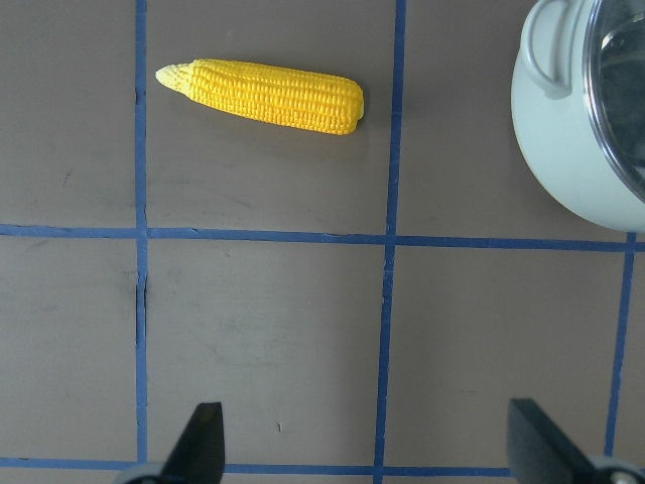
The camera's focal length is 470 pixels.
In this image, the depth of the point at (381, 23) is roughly 434 millimeters.
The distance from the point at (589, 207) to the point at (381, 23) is 247 millimeters.
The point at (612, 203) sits 365 millimeters from the camera.
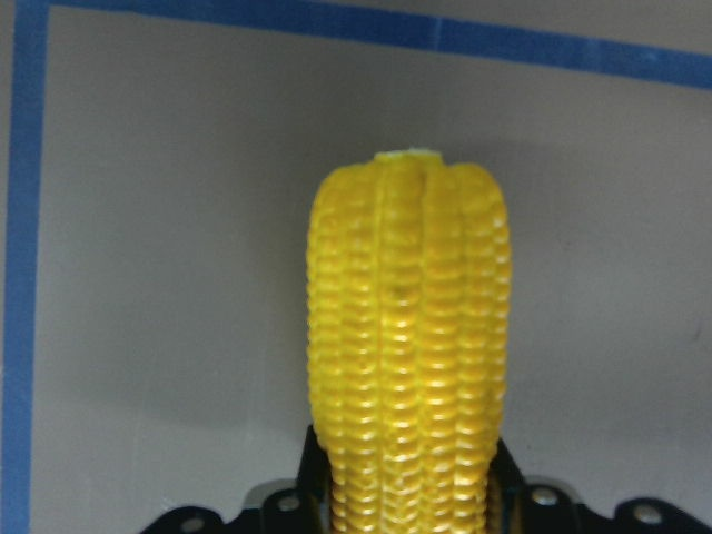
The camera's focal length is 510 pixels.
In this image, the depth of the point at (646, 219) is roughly 158 millimeters.
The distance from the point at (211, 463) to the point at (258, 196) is 88 millimeters.
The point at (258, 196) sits 155 millimeters from the camera.
